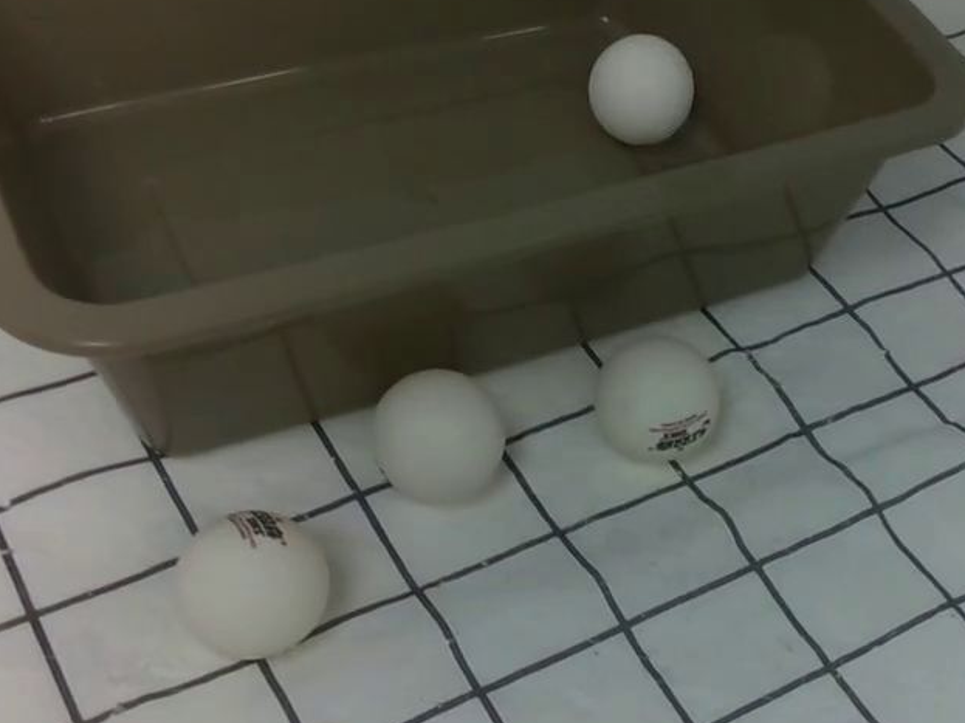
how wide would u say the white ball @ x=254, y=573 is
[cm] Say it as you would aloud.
four centimetres
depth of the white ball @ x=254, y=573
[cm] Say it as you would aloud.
thirty-six centimetres
